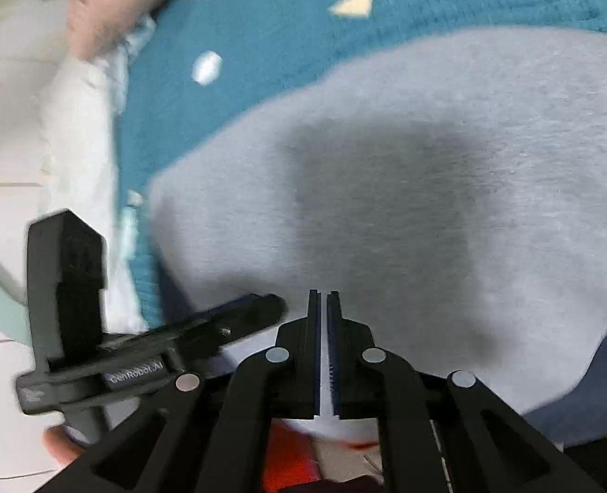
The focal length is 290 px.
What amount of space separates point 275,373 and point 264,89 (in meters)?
0.24

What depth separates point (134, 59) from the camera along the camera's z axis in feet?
1.35

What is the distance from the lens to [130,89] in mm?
415

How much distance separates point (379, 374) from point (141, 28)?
0.64m

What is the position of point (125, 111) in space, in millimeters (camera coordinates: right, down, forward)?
(-341, -247, 425)

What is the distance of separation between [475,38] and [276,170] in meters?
0.19

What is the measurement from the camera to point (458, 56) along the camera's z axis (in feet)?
0.45

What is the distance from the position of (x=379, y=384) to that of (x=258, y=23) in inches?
12.53

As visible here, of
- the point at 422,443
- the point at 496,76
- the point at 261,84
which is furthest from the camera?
the point at 261,84

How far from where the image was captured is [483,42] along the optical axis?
124mm

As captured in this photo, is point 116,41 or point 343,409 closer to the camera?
point 343,409

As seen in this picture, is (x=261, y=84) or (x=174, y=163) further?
(x=174, y=163)

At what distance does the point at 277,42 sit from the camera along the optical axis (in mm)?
218

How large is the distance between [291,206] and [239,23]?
0.737ft

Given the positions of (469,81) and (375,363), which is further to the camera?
(469,81)

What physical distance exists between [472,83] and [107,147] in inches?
23.44

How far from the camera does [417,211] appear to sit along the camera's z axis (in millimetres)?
172

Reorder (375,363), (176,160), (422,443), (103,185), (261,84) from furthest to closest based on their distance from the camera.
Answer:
(103,185)
(176,160)
(261,84)
(375,363)
(422,443)

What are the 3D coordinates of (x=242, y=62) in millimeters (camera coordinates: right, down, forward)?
(-65, -186, 246)

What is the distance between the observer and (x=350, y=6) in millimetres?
172

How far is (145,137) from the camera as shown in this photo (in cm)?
37.8

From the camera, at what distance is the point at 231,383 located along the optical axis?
71mm

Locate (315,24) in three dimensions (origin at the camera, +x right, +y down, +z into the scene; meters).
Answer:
(0.007, -0.189, 0.193)
